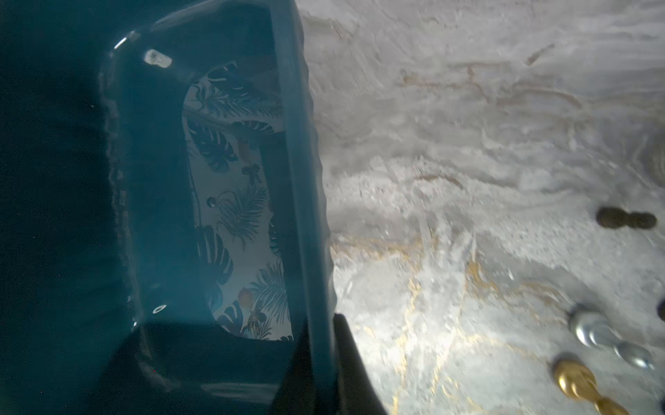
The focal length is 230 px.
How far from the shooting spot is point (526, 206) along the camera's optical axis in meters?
0.183

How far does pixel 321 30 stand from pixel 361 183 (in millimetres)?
131

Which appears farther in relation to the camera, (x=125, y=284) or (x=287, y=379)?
(x=125, y=284)

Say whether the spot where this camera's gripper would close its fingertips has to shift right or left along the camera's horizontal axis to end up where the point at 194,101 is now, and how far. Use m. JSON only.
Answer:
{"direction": "left", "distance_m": 0.099}

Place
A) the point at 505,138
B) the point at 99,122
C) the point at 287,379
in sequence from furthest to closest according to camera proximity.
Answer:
1. the point at 505,138
2. the point at 99,122
3. the point at 287,379

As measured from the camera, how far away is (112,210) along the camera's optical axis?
16.8 cm

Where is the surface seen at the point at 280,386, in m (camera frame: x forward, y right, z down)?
(0.063, -0.013, 0.048)

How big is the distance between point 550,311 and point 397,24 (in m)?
0.248

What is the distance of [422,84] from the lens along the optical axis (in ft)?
0.635

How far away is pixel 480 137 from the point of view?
0.187 meters

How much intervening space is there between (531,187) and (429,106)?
0.325 ft

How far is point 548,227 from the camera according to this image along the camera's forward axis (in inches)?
7.11

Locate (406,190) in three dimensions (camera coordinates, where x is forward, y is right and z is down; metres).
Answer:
(0.196, 0.067, -0.004)

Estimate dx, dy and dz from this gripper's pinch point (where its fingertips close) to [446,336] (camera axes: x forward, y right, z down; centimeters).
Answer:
(9.5, 9.8, 5.7)

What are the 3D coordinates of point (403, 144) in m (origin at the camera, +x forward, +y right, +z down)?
(0.196, 0.064, -0.041)

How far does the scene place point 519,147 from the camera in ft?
0.601

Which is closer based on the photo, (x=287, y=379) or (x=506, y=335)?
(x=287, y=379)

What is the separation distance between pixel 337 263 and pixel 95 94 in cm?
20.9

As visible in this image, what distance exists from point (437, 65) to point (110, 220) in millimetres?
275

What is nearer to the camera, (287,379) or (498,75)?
(287,379)

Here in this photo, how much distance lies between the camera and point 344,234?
20.4 centimetres

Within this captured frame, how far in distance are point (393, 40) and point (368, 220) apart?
14.4 centimetres

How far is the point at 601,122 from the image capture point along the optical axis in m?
0.175

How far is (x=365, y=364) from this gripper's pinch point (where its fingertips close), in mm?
139

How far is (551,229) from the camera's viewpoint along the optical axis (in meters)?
0.180

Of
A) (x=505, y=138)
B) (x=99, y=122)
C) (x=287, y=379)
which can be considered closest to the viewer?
(x=287, y=379)

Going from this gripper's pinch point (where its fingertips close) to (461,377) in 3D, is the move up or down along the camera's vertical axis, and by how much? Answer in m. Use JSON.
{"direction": "down", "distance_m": 0.088}
